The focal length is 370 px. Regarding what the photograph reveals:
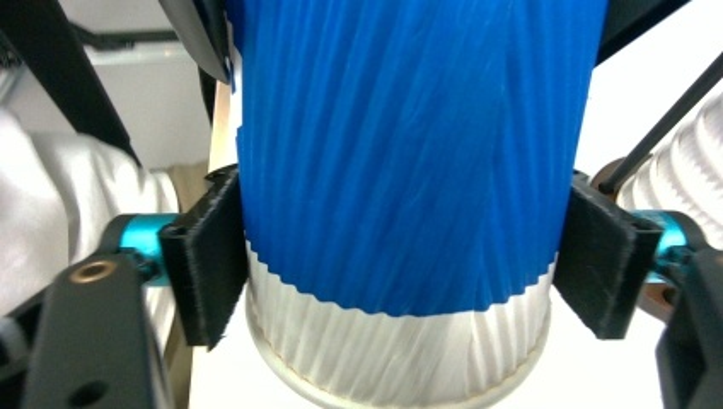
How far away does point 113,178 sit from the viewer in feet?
0.982

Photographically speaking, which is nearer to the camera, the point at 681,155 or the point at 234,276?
the point at 234,276

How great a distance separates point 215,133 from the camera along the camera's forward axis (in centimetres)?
25.3

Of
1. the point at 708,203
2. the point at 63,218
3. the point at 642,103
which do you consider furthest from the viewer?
the point at 642,103

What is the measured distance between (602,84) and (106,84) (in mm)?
1406

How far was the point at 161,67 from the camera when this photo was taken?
49.28 inches

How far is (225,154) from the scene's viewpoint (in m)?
0.243

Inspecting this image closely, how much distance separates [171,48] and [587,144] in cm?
143.5

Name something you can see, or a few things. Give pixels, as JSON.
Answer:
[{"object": "cup wall", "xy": [410, 171]}]

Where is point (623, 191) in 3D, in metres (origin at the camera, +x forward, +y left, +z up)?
(0.200, -0.142, 0.007)

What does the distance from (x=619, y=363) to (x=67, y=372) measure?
20.9 centimetres

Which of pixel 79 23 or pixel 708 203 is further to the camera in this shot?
pixel 79 23

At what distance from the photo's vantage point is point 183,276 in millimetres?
75

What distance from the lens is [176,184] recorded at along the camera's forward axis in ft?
1.108

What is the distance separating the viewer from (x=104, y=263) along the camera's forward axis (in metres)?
0.069

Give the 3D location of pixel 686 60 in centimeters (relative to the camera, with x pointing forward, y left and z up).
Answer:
(29.2, -25.7, 11.4)

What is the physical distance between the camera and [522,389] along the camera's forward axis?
16.7 centimetres

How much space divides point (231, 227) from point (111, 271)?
0.028 meters
